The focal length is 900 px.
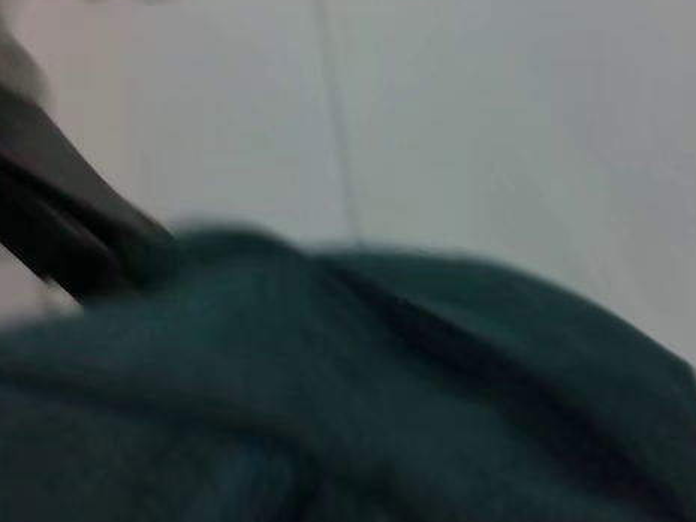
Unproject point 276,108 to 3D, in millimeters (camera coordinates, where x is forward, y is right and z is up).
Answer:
(680, -54, 115)

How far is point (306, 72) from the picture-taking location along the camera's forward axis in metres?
0.644

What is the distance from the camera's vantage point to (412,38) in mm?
557

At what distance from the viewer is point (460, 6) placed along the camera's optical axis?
523 millimetres

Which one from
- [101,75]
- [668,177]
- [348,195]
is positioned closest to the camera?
[668,177]

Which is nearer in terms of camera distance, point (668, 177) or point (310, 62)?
point (668, 177)

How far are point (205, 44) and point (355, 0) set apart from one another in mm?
189

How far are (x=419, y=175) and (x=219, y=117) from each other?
0.762 feet

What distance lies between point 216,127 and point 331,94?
15.6 cm

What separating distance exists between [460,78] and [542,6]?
7.2cm

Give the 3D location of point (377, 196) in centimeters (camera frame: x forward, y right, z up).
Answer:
(61.1, 2.0, 4.4)

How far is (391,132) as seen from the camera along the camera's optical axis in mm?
589

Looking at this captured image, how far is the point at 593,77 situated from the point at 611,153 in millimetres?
41

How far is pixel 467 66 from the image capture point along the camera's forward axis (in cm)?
52.8

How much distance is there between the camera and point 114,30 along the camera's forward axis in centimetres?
84.3

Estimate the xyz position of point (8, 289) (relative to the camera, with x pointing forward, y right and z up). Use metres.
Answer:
(1.164, -0.419, -0.034)

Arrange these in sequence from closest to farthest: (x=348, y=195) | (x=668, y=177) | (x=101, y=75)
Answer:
(x=668, y=177) < (x=348, y=195) < (x=101, y=75)

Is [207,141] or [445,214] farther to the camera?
[207,141]

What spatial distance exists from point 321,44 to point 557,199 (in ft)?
0.714

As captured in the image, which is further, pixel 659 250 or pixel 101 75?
pixel 101 75

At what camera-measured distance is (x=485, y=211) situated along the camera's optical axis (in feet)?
1.777

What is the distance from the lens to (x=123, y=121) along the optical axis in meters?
0.868

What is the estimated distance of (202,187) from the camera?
2.581ft
